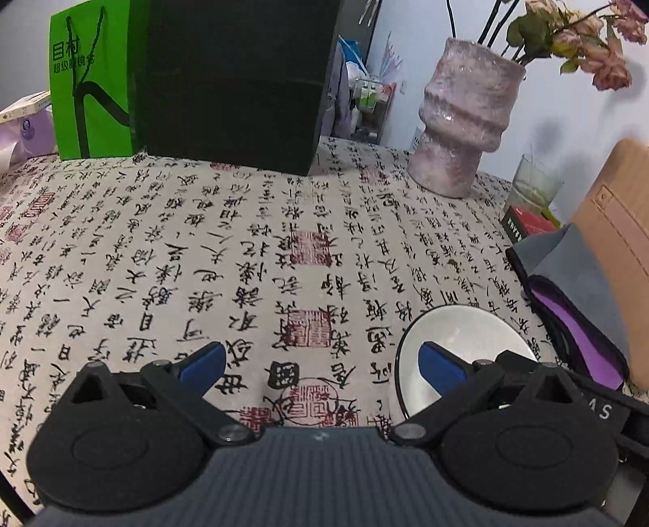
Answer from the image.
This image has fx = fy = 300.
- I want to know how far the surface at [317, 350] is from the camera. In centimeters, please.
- 22.7cm
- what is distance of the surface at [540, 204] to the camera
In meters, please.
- 0.408m
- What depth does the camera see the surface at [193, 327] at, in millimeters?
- 218mm
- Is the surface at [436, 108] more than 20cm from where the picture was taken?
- Yep
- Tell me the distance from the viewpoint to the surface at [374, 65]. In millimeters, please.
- 2105mm
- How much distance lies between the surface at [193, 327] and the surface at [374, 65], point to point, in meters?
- 2.635m
